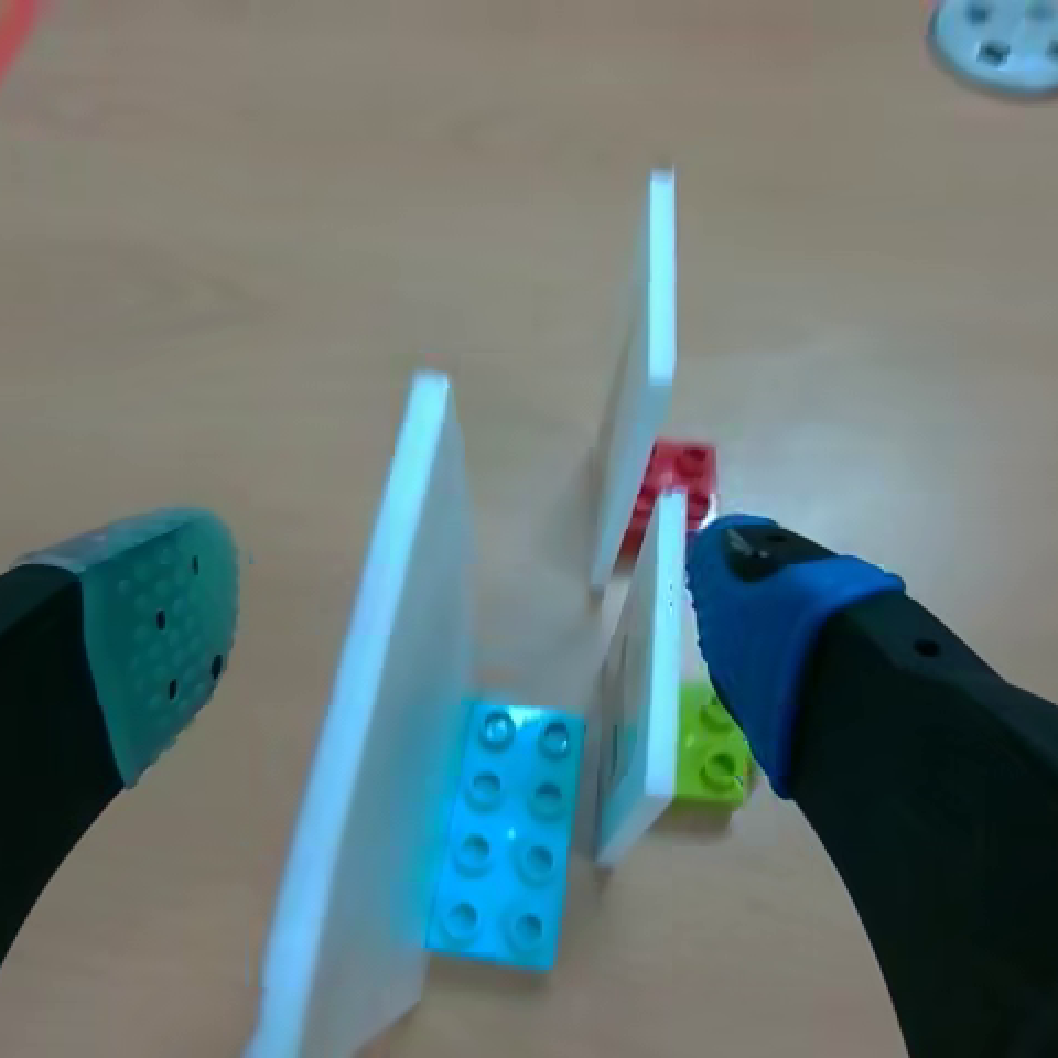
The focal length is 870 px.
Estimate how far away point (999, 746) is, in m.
0.075
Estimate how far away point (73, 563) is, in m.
0.101
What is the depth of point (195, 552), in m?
0.121
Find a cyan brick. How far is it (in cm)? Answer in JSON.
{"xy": [510, 851], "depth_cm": 23.0}
